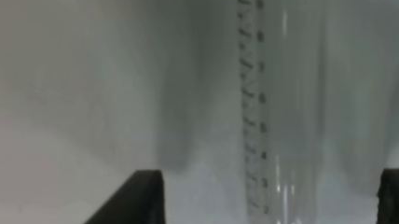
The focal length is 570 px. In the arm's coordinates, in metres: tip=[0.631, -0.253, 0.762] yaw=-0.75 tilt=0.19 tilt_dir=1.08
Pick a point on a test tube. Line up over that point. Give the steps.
Test tube: at (274, 27)
Where the gripper would land: (263, 172)
Error right in the picture ≈ 0.002 m
Error up in the picture ≈ 0.036 m
Picture right, in the arm's axes = (cos(yaw), sin(yaw)) = (cos(-0.75), sin(-0.75)) = (0.732, -0.682)
Picture up, in the arm's axes = (-sin(yaw), cos(yaw)) = (0.682, 0.732)
Move = error right · picture right + error up · picture up = 0.002 · (0.732, -0.682) + 0.036 · (0.682, 0.732) = (0.026, 0.025) m
Goal = tip + move = (0.631, -0.253) + (0.026, 0.025) = (0.657, -0.228) m
Distance to move = √(0.026² + 0.025²) = 0.036 m
Lined up to begin with (within 0.02 m)? 0.036 ≥ 0.02, so no
